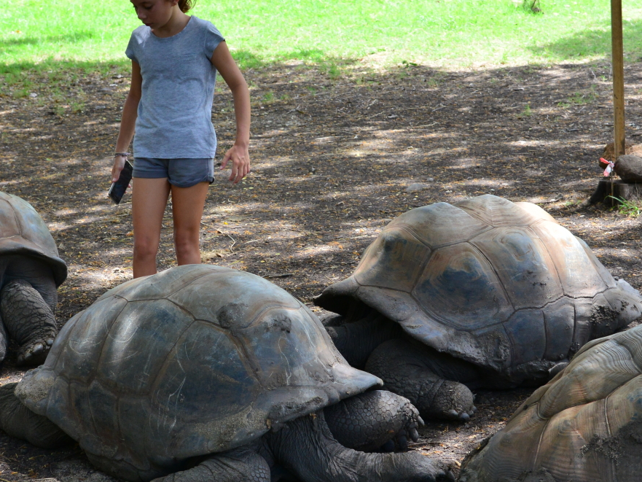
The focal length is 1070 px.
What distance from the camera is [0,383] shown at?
506cm

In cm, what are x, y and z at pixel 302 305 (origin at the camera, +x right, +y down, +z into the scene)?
(-7, 25, 415)

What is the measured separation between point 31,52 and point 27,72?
1.48 m

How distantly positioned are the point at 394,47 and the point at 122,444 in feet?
39.6

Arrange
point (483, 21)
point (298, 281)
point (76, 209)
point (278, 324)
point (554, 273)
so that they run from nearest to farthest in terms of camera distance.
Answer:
point (278, 324) → point (554, 273) → point (298, 281) → point (76, 209) → point (483, 21)

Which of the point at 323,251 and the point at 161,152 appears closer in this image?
the point at 161,152

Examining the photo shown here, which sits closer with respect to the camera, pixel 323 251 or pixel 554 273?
pixel 554 273

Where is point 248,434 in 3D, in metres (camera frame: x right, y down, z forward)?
(-0.26, 0.69, 3.73)

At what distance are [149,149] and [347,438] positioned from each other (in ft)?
6.79

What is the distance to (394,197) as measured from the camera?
26.4 feet

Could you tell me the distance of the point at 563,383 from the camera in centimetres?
342

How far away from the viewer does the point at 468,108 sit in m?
11.4

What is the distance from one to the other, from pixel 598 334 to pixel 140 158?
7.99 feet

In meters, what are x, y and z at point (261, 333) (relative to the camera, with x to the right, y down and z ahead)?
(-0.22, 0.34, 3.90)

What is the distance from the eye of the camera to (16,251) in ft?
18.1

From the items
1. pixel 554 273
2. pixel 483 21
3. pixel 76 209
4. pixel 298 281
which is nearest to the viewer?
pixel 554 273

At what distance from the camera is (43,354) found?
5.16 metres

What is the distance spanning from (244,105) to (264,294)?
5.30 feet

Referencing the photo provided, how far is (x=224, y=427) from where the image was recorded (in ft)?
12.3

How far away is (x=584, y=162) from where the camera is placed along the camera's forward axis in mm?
9030

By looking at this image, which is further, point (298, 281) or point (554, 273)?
point (298, 281)

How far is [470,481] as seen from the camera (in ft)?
11.3

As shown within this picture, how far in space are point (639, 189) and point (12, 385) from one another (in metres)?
4.88
